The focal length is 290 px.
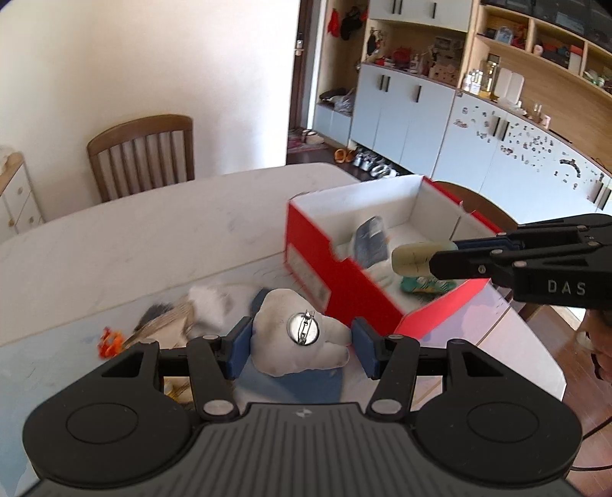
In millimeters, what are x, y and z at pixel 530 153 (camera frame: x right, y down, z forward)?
(1435, -638, 1302)

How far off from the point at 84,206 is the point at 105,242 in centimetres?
88.3

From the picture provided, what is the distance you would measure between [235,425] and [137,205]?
0.579 meters

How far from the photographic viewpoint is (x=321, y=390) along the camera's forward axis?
288 mm

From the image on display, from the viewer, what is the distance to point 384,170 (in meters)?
2.404

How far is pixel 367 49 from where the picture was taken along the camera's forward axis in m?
2.096

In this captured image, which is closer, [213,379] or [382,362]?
[213,379]

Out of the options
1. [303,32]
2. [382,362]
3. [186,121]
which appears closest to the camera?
[382,362]

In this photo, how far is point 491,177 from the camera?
63.55 inches

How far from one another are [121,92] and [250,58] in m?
0.581

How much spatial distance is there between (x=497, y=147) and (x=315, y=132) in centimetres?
200.6

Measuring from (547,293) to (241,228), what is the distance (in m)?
0.456

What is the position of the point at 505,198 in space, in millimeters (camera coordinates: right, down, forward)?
(1372, -382, 1572)

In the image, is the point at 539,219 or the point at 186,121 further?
the point at 539,219

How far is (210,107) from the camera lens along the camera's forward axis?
1.109 metres

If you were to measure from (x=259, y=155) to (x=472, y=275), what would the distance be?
141.0 centimetres

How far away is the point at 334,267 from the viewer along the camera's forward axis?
0.314 meters

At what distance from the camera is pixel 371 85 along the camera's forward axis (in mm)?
2201

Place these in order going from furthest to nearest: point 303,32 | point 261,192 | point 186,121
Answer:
point 303,32 → point 186,121 → point 261,192

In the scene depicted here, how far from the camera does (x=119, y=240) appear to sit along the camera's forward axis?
43.0 cm

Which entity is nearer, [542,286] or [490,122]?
[542,286]

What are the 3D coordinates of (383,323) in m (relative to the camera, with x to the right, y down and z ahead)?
(0.076, 0.066, 0.263)

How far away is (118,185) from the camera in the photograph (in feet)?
3.275
